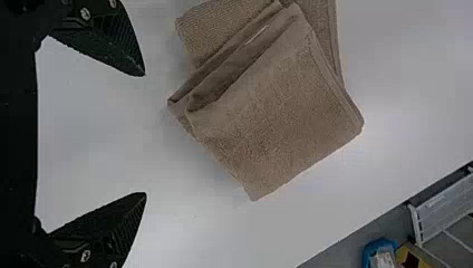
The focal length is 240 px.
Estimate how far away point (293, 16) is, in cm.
24.8
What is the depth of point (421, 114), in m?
0.39
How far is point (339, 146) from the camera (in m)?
0.30
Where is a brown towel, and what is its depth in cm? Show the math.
Pixel: (263, 106)
Opposite edges: (223, 44), (316, 161)
Size in pixels = √((316 - 223)² + (161 - 44)²) = 149 px
True size ≈ 17.4 cm
Distance = focal length × true size / size in pixels = 240 × 17.4 / 149 = 28.0 cm
